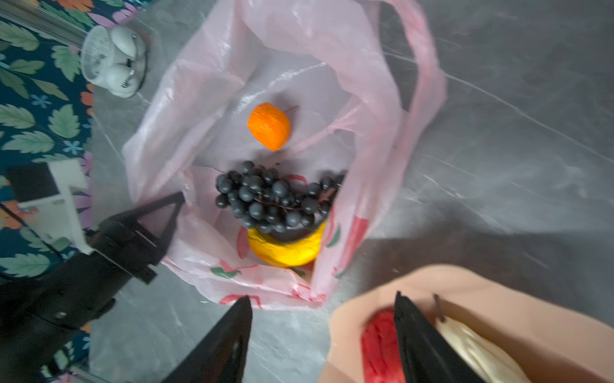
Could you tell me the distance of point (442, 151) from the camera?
0.225 metres

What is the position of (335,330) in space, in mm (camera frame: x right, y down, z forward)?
(14, 127, 199)

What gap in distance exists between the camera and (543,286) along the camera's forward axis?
190mm

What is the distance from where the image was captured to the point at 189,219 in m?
0.289

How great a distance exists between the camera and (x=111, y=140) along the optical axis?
47.1cm

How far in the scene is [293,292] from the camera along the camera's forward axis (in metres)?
0.225

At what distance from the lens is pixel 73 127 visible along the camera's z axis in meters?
0.534

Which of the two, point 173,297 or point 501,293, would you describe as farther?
point 173,297

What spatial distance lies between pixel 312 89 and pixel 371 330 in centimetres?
26.6

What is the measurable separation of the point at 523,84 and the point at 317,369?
1.209ft

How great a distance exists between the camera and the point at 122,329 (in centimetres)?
42.6

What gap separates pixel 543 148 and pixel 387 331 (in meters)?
0.208

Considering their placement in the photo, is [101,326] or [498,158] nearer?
[498,158]

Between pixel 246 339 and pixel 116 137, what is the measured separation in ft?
1.898

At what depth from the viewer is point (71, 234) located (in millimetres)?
202

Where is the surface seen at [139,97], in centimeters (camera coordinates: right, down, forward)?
(-36.8, -16.8, 43.6)

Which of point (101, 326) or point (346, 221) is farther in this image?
point (101, 326)

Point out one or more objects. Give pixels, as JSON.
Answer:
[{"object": "plastic bag", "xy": [299, 49]}]
